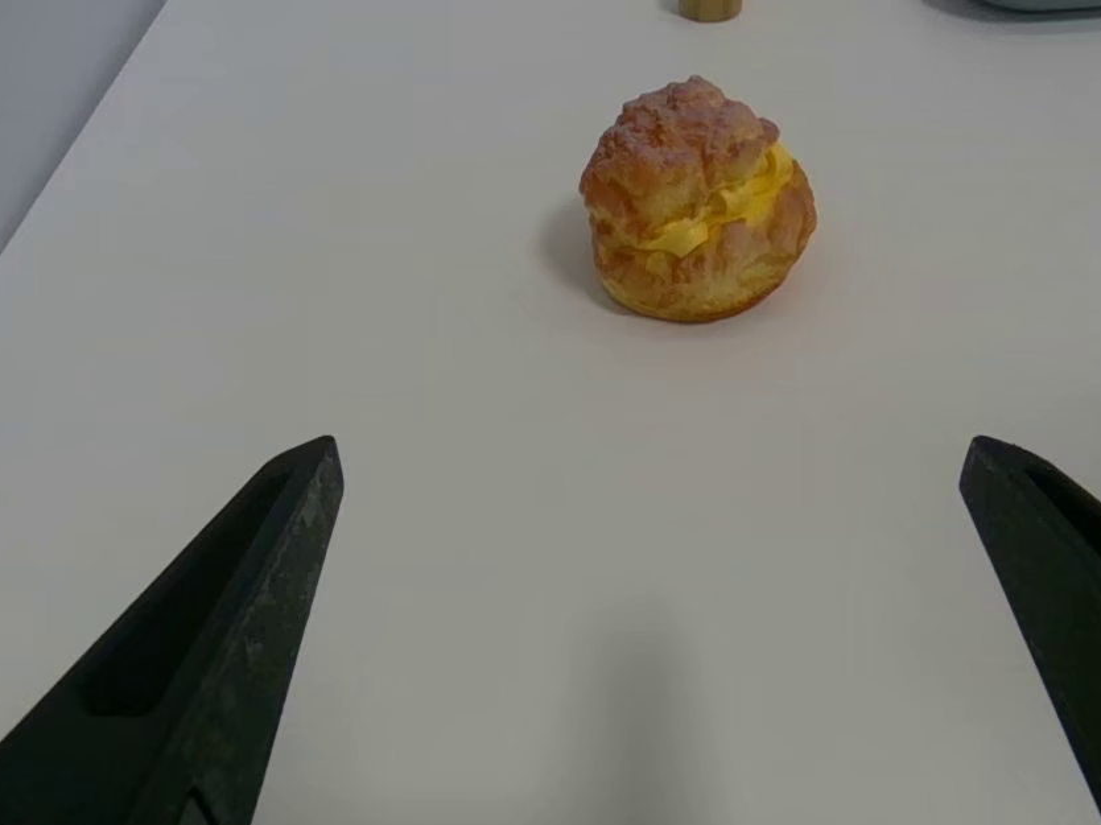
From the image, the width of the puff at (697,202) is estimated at 75 mm.
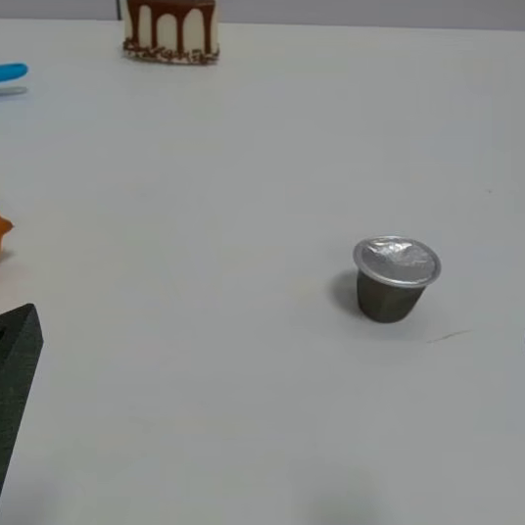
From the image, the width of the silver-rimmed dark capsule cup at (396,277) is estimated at 35 mm.
